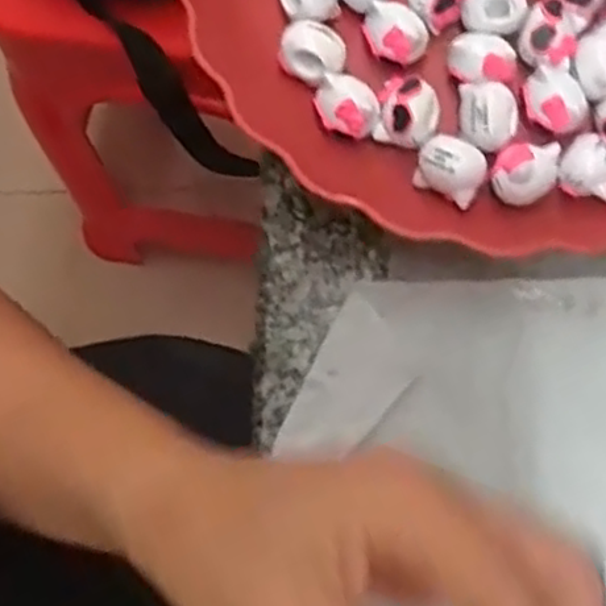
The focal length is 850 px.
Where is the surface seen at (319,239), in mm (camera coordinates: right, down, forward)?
(7, -25, 323)

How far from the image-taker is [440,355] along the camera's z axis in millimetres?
299

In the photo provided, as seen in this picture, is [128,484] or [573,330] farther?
[573,330]

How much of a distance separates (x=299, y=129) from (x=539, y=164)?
9.3cm

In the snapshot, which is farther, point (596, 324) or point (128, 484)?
point (596, 324)

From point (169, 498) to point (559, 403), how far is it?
13.8cm

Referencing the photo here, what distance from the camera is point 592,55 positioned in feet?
1.013

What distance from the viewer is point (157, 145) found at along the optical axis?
3.482 feet

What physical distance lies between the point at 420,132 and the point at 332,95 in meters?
0.036

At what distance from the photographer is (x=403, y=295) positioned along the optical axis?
1.006 ft

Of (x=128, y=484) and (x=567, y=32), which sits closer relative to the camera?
(x=128, y=484)

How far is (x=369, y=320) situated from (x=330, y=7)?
4.92 inches

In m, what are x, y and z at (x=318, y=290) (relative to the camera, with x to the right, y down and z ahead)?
(0.006, -0.006, 0.320)

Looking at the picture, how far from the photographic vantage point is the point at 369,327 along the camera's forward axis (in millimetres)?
304

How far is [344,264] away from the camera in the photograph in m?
0.319

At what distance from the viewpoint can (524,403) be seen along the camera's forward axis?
0.290 metres

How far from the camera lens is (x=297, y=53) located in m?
0.317

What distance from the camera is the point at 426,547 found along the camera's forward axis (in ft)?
0.617

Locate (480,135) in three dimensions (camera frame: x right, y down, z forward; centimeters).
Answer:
(6.5, -6.2, 30.3)

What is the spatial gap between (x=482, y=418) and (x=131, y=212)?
765 mm

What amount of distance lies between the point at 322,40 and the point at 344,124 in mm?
34
